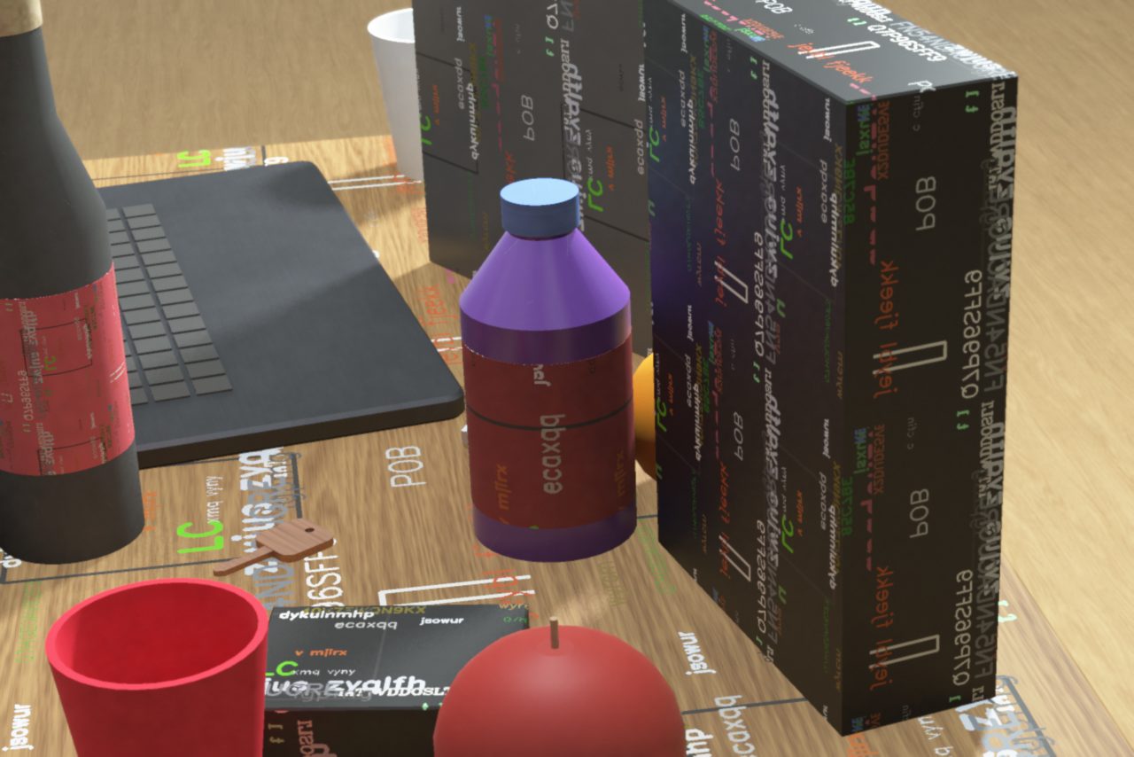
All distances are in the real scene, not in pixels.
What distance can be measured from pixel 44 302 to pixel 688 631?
276 mm

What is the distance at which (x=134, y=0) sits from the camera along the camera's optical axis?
4508 mm

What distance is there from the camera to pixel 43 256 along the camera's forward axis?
92.5 centimetres

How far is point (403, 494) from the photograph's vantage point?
1.022m

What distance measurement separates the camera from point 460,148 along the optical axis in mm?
1214

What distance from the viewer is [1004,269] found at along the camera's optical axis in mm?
790

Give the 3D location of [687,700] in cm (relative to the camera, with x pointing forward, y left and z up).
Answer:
(86.4, -4.3, -11.4)

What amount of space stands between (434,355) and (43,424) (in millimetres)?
226

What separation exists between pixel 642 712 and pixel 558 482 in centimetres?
21.4

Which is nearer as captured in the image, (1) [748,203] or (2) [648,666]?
(2) [648,666]

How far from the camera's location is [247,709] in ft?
2.485

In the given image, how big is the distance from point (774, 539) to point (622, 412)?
11.5cm

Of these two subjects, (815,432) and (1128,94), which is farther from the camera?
(1128,94)

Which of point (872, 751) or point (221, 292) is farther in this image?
point (221, 292)

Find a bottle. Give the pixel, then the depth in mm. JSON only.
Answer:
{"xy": [548, 386], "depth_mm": 931}

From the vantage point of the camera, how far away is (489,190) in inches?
47.39

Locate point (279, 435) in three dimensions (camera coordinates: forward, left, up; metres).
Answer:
(1.064, 0.126, -0.025)

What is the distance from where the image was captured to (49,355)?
37.05 inches

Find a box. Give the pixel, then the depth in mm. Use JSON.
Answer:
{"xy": [369, 675], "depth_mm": 834}
